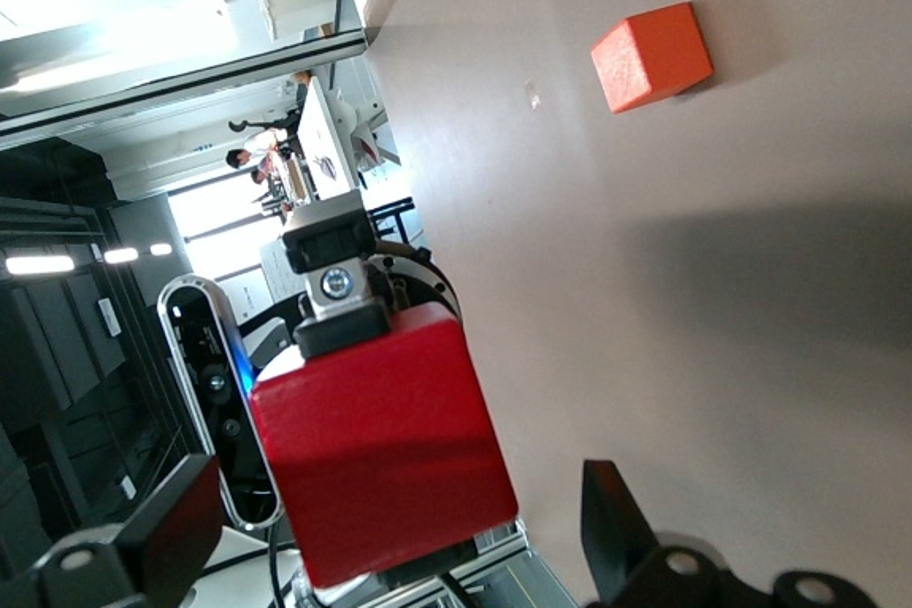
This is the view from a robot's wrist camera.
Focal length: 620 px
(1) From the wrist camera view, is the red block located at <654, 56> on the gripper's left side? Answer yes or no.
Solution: No
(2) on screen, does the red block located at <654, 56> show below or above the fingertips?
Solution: Above
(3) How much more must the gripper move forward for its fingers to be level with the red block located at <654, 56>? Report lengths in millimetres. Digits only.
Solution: 220
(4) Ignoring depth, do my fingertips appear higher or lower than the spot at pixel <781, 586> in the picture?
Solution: Higher
